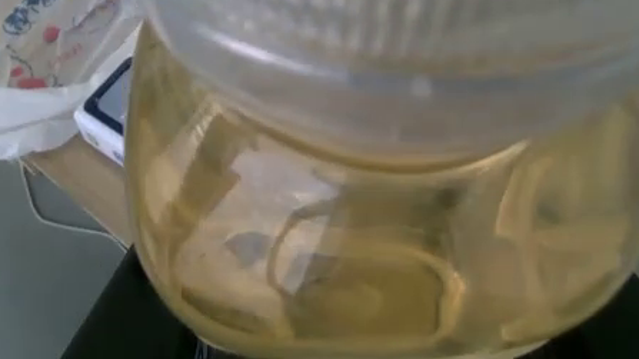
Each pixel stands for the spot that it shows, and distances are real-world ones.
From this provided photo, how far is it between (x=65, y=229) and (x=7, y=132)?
84.1 centimetres

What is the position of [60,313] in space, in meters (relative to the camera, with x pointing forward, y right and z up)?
(1.174, -0.655, -0.340)

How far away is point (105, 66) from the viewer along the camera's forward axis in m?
0.623

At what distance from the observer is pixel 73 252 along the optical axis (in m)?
1.259

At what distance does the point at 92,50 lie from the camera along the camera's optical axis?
2.133 ft

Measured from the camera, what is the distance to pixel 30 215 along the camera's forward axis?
131.1 centimetres

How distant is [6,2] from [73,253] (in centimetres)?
82.5

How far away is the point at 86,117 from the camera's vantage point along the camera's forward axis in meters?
0.529

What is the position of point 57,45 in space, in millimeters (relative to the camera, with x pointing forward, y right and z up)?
(650, -375, 193)

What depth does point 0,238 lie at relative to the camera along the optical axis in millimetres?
1274

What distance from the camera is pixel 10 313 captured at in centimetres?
117.1

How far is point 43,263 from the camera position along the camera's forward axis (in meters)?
1.241

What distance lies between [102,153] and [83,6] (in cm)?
26.1

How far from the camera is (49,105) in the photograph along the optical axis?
546mm

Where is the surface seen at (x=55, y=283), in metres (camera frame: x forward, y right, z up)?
(1.212, -0.693, -0.273)
